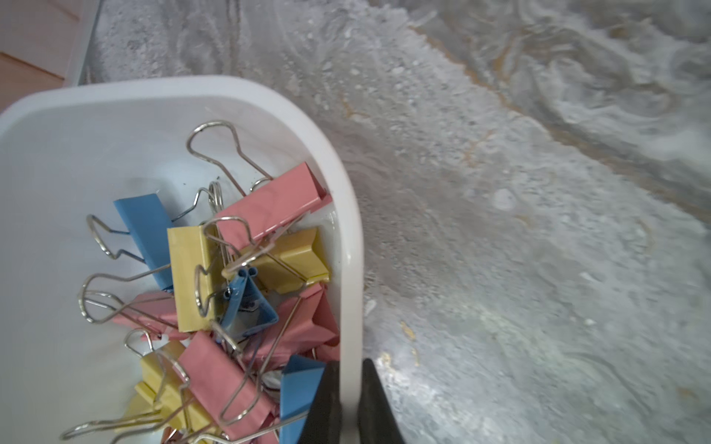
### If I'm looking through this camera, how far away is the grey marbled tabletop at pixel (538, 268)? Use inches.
5 inches or so.

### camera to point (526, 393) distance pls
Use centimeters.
Depth: 13 centimeters.

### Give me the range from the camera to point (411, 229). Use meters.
Roughly 0.13 meters.

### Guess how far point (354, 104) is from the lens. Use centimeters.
Roughly 13 centimeters.

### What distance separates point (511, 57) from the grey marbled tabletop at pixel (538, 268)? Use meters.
0.10 meters or so.

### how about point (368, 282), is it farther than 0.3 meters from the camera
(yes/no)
no

